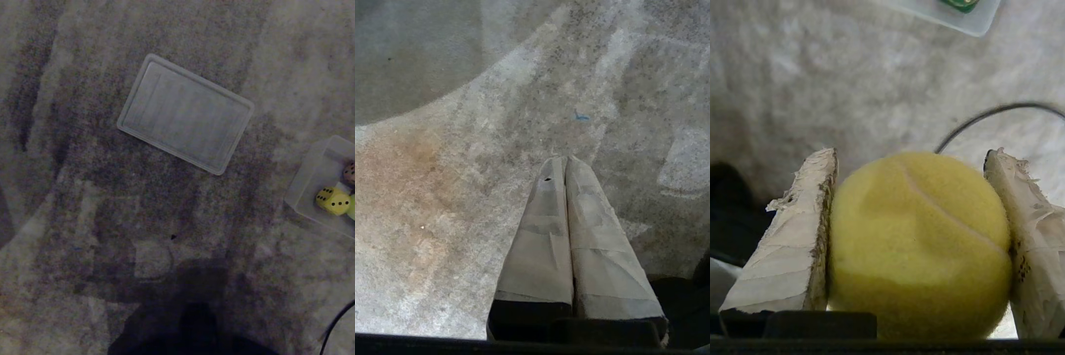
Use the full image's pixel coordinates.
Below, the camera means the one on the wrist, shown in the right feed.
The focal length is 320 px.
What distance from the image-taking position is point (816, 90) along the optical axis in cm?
46.7

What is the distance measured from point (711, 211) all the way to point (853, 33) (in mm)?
290

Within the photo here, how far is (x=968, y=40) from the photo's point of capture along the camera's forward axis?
428 millimetres

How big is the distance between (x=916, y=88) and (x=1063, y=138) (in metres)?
0.25

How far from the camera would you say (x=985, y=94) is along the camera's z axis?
1.527 feet

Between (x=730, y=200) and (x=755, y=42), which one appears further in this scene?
(x=730, y=200)

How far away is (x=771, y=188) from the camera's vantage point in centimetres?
55.6

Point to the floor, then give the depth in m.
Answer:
(766, 74), 0.456 m

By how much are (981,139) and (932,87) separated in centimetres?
11.6

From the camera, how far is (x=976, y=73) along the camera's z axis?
450 mm

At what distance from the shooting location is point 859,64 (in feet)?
1.47

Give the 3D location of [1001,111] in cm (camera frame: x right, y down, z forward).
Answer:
(17.1, -10.0, 47.7)

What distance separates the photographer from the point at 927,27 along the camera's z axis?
1.381 feet

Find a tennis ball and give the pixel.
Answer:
(919, 241)

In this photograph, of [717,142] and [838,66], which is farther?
[717,142]

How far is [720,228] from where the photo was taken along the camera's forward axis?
33.6 cm

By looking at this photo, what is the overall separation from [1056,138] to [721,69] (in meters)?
0.52

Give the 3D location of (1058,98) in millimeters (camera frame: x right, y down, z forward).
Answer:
(252, -117, 466)

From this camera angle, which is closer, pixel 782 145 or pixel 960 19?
pixel 960 19
